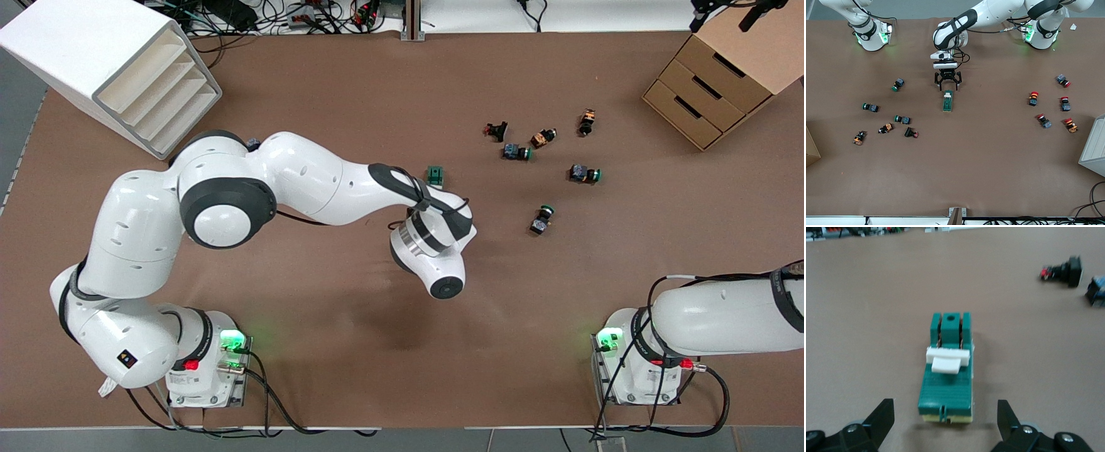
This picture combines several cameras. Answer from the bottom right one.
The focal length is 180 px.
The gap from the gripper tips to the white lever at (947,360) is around 5 cm.
